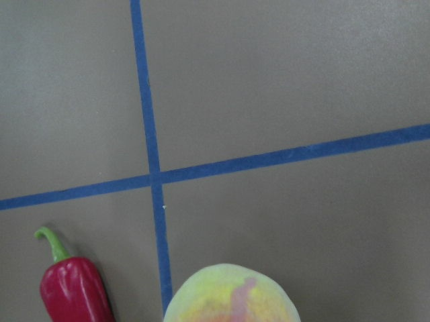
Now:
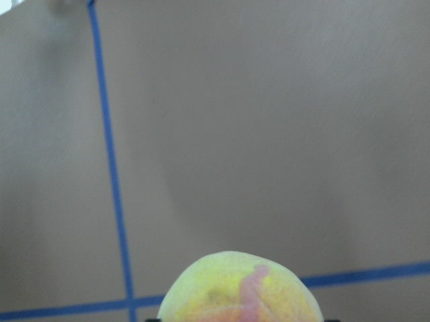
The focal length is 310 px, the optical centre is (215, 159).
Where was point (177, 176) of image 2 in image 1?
[225, 18]
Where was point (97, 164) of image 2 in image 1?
[119, 15]
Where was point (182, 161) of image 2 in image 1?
out of view
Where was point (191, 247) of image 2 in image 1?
[240, 105]
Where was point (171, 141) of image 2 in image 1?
out of view
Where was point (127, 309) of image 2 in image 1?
[149, 190]
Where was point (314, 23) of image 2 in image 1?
out of view
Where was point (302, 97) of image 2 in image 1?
out of view
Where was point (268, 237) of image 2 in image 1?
[350, 84]
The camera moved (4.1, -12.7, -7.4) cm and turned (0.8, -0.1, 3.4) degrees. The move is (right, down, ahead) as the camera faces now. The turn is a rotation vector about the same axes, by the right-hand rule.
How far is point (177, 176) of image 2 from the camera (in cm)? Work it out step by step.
Match in image 1: (225, 18)
Lens distortion: small
With the camera's turn undone = (225, 18) rotated by (-0.8, 0.1, -3.4) degrees = (217, 23)
Shift in y = 23 − 176 = -153 px
Pixels from centre = 23 − 159 = -136 px
Depth = (focal length × move down − pixels from centre × move ahead) ÷ shift = (310 × (-12.7) − (-136) × (-7.4)) ÷ (-153) = (-3937 − 1006.4) ÷ (-153) = -4943.4 ÷ (-153) = 32.3 cm
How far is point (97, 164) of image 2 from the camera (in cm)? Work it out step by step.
Match in image 1: (119, 15)
Lens distortion: small
With the camera's turn undone = (119, 15) rotated by (-0.8, 0.1, -3.4) degrees = (112, 26)
Shift in y = 26 − 164 = -138 px
Pixels from centre = 26 − 159 = -133 px
Depth = (focal length × move down − pixels from centre × move ahead) ÷ shift = (310 × (-12.7) − (-133) × (-7.4)) ÷ (-138) = (-3937 − 984.2) ÷ (-138) = -4921.2 ÷ (-138) = 35.7 cm
